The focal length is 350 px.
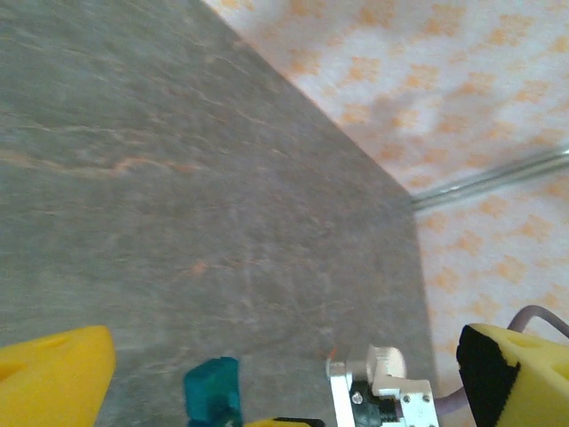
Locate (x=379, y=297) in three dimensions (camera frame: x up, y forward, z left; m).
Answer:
(-0.138, 0.578, -0.164)

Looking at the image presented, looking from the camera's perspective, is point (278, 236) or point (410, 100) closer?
point (278, 236)

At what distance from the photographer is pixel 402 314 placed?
62.4cm

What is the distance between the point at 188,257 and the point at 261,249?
9.9 centimetres

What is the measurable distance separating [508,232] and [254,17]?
2.105 feet

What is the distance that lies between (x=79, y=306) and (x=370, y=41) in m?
0.489

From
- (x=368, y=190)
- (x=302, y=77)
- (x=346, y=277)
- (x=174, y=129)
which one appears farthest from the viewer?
(x=368, y=190)

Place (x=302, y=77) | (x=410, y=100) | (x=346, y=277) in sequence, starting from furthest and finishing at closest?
(x=410, y=100)
(x=302, y=77)
(x=346, y=277)

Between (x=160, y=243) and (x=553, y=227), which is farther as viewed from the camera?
(x=553, y=227)

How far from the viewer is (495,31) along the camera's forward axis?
1.581ft

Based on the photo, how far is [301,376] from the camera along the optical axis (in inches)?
15.32

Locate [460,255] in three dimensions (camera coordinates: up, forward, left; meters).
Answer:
(-0.091, 0.765, -0.398)

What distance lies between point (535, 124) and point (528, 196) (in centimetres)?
15.5

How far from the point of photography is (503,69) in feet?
1.759

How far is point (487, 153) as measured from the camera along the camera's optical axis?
71.6 cm

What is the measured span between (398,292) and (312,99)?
37.9 centimetres

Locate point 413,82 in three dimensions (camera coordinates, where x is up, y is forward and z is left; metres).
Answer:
(0.214, 0.565, -0.217)

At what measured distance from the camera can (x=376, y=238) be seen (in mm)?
633

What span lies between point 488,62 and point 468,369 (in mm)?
579

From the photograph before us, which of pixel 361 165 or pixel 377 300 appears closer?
pixel 377 300

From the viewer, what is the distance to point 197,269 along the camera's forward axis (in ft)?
1.074

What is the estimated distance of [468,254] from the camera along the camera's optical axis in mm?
754

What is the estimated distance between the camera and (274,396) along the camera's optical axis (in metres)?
0.352
